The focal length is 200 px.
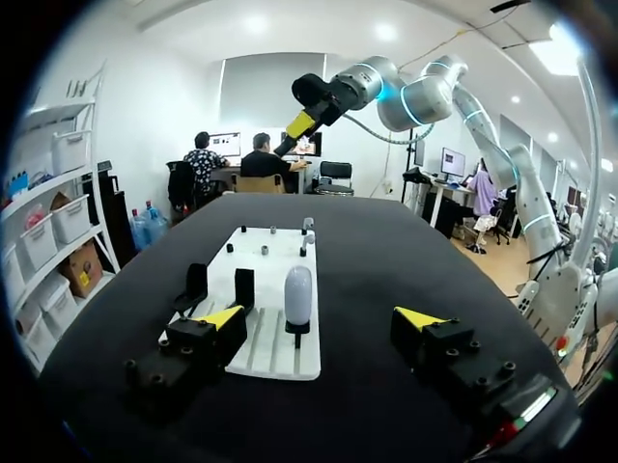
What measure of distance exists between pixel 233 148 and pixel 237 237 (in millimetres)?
2569

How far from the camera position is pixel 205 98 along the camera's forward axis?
7.502 feet

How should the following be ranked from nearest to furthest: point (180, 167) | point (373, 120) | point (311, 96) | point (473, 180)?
point (311, 96) < point (180, 167) < point (473, 180) < point (373, 120)

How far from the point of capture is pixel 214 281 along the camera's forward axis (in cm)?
23.7

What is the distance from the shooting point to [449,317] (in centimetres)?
20.2

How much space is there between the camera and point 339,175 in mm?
1983

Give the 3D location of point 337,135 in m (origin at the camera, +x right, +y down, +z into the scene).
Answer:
(0.268, -1.404, 2.610)

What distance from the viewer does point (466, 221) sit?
231.8 cm

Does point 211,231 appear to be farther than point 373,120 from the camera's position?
No

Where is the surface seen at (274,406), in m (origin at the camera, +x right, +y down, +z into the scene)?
(-0.033, 0.131, 0.112)

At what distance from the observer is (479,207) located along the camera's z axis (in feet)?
6.023

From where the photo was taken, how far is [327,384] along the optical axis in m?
0.135

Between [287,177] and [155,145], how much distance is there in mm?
1663

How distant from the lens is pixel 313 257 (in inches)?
12.51

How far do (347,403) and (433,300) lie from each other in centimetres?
18.3

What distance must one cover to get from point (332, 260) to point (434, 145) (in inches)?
122.89

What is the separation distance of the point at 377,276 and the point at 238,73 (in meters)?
3.400

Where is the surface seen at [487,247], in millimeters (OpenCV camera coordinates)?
(2315, 165, 2081)

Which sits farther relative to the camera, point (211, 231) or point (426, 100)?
point (211, 231)

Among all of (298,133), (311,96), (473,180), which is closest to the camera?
(298,133)

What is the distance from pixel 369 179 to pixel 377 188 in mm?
180

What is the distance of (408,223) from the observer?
514mm

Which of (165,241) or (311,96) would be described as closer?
(311,96)
